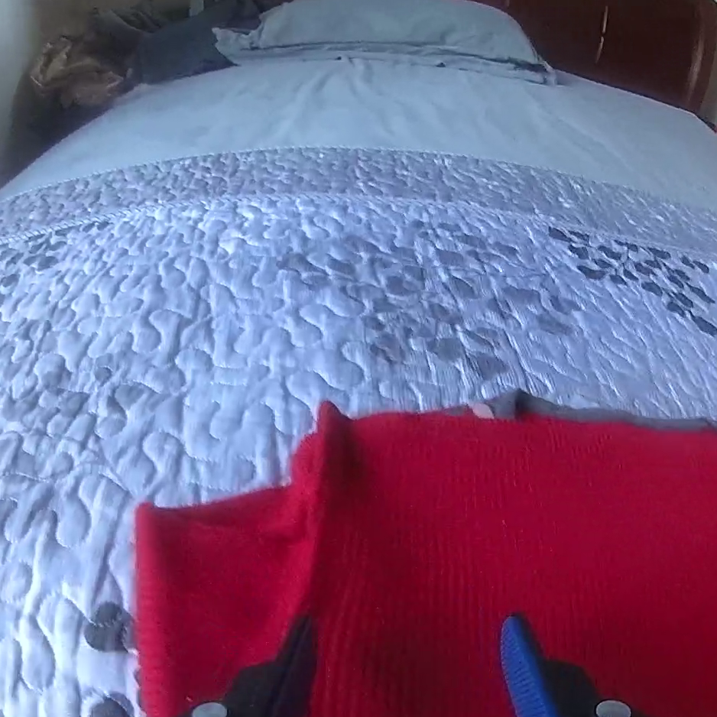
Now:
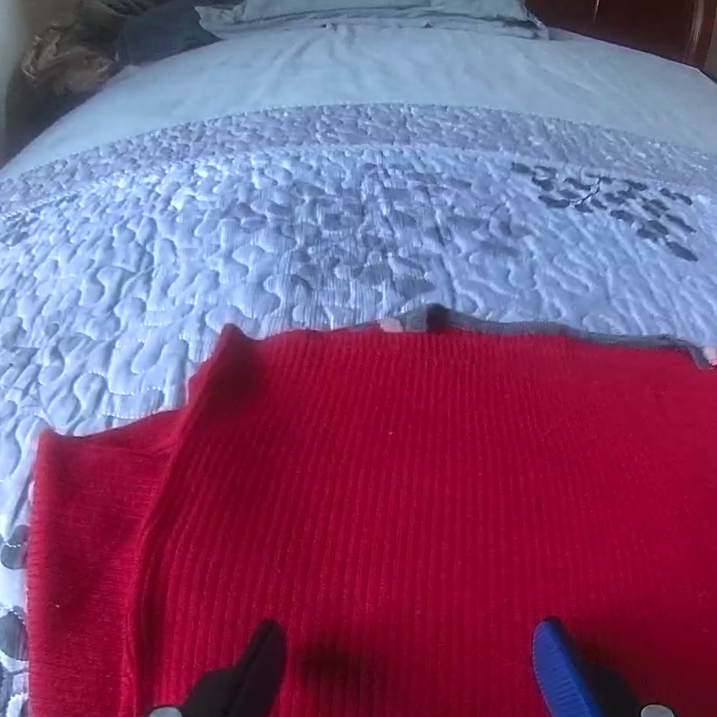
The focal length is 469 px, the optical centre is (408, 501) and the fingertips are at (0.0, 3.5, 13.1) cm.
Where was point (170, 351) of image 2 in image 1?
[254, 418]
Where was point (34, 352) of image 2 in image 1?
[85, 398]
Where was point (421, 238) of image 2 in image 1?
[483, 311]
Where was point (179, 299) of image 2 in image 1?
[251, 358]
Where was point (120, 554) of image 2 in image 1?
[258, 642]
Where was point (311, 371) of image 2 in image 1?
[418, 456]
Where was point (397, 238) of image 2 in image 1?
[461, 308]
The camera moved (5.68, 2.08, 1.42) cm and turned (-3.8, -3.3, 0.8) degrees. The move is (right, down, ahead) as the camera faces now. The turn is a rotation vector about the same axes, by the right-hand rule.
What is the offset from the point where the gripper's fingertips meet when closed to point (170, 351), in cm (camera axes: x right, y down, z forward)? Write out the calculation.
In image 1: (254, 418)
Lens distortion: too large to triangulate
Depth by eye ≈ 20.8 cm
Right of the camera ≈ -12.2 cm
Down from the camera ≈ -7.7 cm
Offset = (right, down, depth) − fingertips = (-12.2, -7.7, 20.8) − (0.0, 3.5, 13.1) = (-12.2, -11.2, 7.7) cm
Would the fingertips close on that exact spot? no
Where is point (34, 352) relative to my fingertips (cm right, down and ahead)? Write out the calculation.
In image 1: (85, 398)
Lens distortion: too large to triangulate
Depth by eye ≈ 20.6 cm
Right of the camera ≈ -22.6 cm
Down from the camera ≈ -9.1 cm
Offset = (right, down, depth) − fingertips = (-22.6, -9.1, 20.6) − (0.0, 3.5, 13.1) = (-22.6, -12.6, 7.5) cm
Would the fingertips close on that exact spot? no
